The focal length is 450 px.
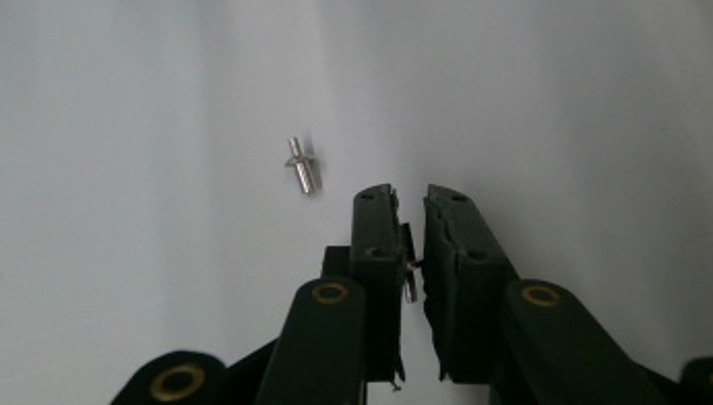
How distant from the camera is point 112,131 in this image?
6.36 inches

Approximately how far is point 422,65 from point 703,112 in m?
0.080

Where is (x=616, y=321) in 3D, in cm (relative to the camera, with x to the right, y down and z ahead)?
(6.8, 3.1, 11.6)

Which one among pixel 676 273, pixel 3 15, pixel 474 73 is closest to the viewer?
pixel 676 273

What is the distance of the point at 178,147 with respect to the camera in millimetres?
154

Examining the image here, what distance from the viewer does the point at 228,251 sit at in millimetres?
142

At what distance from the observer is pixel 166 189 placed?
152 millimetres

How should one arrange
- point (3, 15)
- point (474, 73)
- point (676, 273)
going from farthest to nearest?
point (3, 15)
point (474, 73)
point (676, 273)

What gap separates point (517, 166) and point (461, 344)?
69mm

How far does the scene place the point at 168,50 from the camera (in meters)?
0.165

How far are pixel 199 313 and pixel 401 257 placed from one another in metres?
0.083

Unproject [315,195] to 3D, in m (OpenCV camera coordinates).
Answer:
(-0.013, -0.002, 0.140)

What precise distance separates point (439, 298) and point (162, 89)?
12.9 centimetres

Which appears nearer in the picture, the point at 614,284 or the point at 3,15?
the point at 614,284

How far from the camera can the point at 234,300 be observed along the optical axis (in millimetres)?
138

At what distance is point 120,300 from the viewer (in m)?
0.146

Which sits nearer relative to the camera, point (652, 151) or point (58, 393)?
point (652, 151)

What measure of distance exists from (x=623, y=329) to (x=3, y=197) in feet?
0.679

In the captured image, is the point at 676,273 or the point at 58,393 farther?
the point at 58,393

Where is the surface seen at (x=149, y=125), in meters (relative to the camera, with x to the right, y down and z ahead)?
(-0.073, -0.028, 0.159)

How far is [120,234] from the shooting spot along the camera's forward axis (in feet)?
0.497

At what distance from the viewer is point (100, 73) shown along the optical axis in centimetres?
16.9
